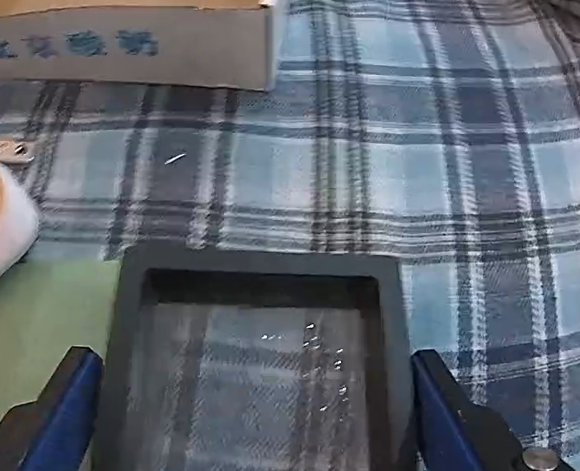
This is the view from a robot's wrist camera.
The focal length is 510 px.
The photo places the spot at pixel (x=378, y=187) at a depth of 0.154 m.
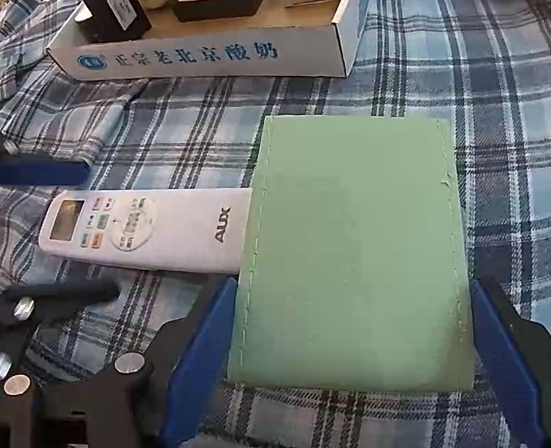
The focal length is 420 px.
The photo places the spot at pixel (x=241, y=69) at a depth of 0.236 m.
